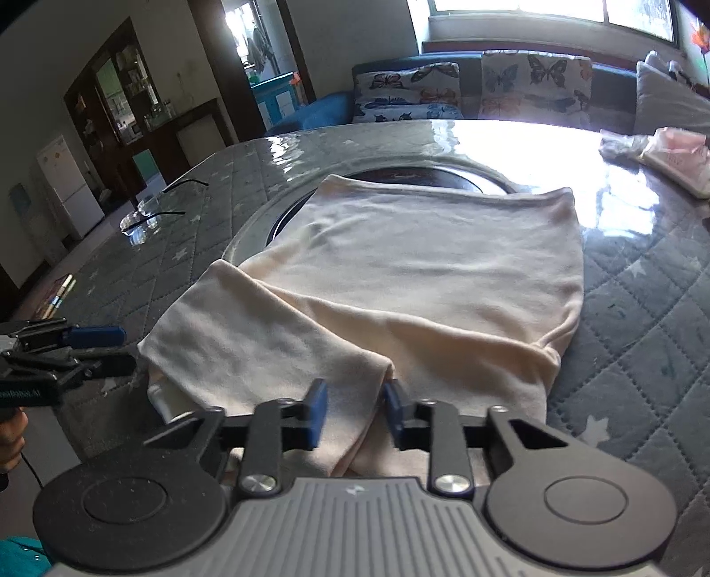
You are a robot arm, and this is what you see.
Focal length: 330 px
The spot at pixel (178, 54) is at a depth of 197 centimeters.
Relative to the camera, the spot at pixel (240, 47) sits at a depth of 288 centimeters.
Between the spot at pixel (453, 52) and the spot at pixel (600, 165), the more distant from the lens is the spot at pixel (453, 52).
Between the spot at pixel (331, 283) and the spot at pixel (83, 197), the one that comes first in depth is the spot at pixel (331, 283).
